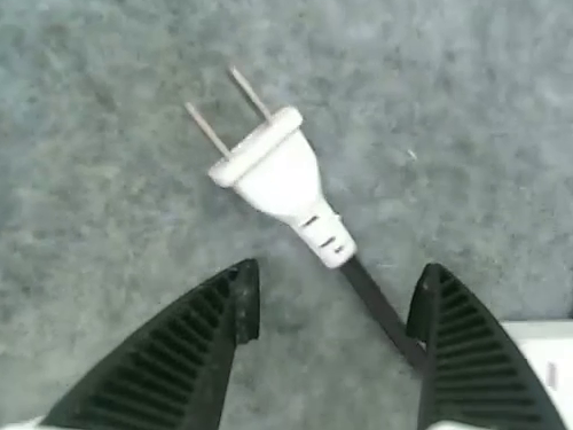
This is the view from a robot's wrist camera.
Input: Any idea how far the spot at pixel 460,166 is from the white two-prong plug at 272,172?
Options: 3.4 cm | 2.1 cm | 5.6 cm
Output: 5.6 cm
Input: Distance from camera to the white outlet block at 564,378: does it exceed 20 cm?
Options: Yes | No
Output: No
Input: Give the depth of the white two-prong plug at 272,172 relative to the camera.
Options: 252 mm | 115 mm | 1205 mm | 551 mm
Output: 115 mm
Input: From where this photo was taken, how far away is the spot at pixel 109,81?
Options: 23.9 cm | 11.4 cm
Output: 11.4 cm
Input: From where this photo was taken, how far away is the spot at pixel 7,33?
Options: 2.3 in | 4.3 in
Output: 4.3 in
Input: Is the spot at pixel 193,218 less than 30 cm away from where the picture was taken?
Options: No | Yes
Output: Yes
